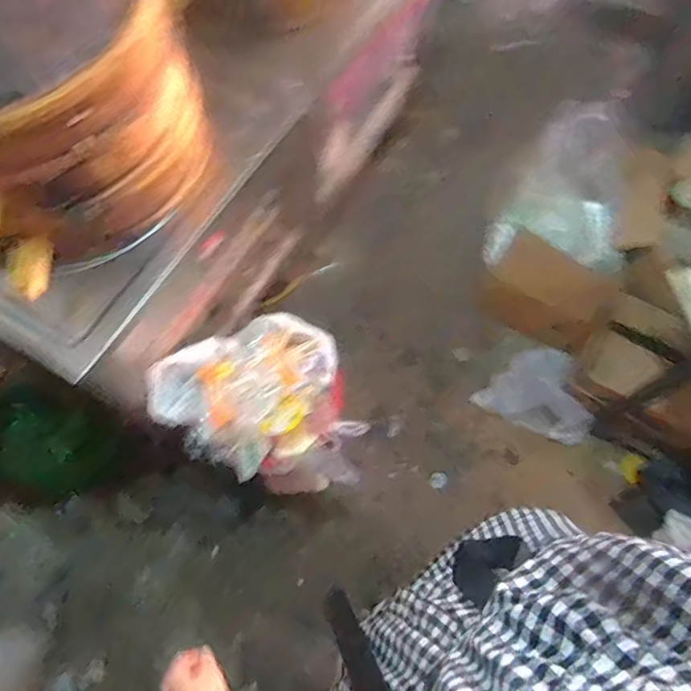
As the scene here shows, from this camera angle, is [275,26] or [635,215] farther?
[635,215]

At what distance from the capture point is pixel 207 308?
1.114m

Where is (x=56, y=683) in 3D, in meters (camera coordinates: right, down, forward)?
(-0.638, 0.746, 1.156)

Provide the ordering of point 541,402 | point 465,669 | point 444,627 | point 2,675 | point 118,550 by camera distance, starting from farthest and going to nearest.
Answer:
point 541,402
point 118,550
point 2,675
point 444,627
point 465,669

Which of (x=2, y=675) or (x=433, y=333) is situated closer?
(x=2, y=675)

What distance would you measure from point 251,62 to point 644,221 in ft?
3.423

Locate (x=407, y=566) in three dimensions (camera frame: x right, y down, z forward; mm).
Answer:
(165, 587, 1389)

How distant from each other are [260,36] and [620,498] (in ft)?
4.643

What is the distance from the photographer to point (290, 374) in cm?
110.5

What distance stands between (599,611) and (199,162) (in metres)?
0.901

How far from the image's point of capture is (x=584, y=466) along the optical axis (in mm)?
1413

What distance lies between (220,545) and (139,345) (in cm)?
63.0

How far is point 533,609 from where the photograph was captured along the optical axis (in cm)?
28.8

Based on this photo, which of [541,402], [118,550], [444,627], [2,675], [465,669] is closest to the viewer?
[465,669]

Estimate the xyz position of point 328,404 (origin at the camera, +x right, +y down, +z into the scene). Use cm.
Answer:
(-3.9, 13.2, 116.7)

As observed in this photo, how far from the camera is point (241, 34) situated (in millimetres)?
1085

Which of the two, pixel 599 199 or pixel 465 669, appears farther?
pixel 599 199

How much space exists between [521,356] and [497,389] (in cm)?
11.3

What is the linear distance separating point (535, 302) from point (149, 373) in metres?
1.006

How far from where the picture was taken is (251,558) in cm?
136.0

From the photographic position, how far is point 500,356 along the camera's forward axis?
4.901ft

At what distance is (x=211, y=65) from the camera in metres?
1.079

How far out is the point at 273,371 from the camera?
1.078 m
